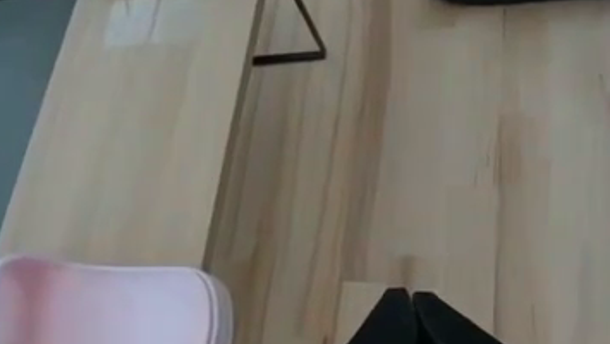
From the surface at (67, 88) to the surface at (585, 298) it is 469 mm.
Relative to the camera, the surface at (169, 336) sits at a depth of 337 mm.
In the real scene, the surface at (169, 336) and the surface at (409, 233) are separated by 239 mm, point to point.
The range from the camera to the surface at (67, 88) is 512 mm.
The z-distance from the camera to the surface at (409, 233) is 492 mm.
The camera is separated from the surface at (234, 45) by 467 mm.
